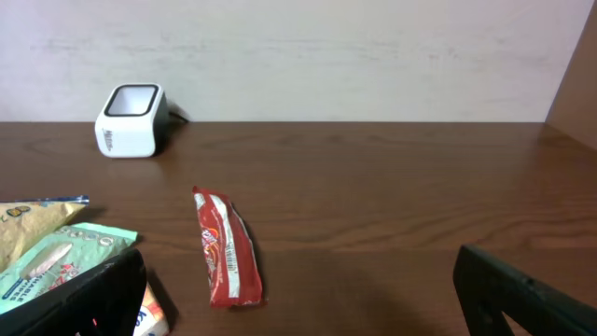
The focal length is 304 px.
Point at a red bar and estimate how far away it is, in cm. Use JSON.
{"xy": [227, 247], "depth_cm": 27.9}
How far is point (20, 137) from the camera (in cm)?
53.1
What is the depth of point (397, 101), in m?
0.58
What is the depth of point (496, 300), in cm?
7.2
